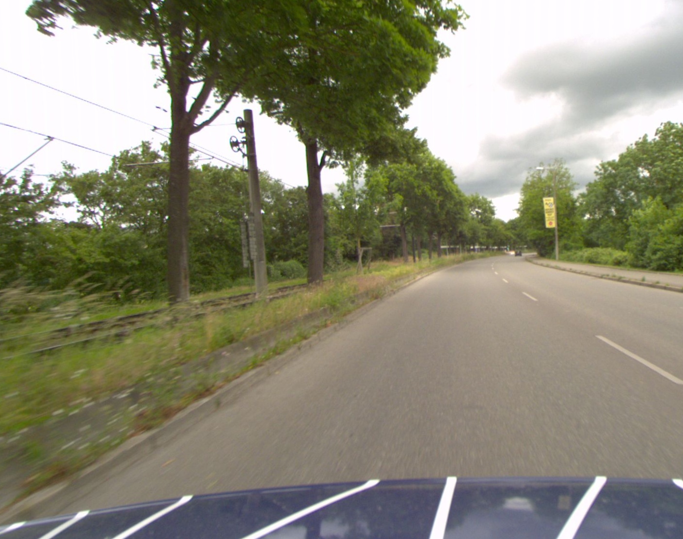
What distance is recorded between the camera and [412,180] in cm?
3579

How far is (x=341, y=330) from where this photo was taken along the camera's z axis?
396 inches

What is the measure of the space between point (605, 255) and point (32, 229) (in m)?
36.0

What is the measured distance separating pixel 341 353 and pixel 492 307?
6.62 meters

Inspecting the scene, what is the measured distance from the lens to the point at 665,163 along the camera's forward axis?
37.0 metres

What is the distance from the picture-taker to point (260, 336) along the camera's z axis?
26.6 feet

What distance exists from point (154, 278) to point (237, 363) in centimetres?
2497

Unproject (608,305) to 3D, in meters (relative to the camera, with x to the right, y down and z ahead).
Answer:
(7.79, 1.09, 11.51)

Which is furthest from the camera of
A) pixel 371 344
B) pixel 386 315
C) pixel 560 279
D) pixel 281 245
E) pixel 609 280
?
pixel 281 245

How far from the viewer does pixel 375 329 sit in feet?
33.5

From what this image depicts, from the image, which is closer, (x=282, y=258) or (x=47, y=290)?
(x=47, y=290)

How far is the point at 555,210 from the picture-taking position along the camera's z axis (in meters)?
48.2

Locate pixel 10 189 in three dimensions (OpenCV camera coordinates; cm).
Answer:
(-1405, -363, 2392)

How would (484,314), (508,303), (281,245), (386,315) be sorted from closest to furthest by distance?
(484,314), (386,315), (508,303), (281,245)

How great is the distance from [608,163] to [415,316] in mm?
46421

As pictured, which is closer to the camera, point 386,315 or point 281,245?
point 386,315

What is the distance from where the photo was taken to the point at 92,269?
26366mm

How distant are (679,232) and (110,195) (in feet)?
106

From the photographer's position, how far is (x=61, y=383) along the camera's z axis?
5034 mm

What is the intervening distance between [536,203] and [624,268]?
117 ft

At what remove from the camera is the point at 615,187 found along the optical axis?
47.6 m

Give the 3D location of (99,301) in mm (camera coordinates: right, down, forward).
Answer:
(-12118, 1662, 27356)

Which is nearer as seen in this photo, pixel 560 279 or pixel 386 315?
pixel 386 315
